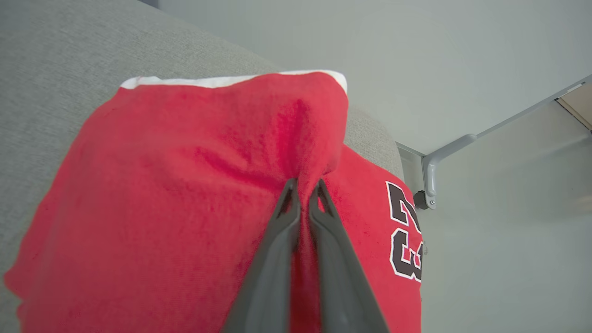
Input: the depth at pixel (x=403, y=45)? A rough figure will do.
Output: About 51 cm from the camera.
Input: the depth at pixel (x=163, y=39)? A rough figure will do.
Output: About 23 cm from the camera.
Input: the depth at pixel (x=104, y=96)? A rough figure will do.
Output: About 18 cm from the camera.
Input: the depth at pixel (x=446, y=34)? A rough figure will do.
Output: About 48 cm from the camera.
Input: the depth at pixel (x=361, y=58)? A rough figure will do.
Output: About 55 cm from the camera.
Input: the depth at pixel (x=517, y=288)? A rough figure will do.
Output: About 92 cm from the camera.
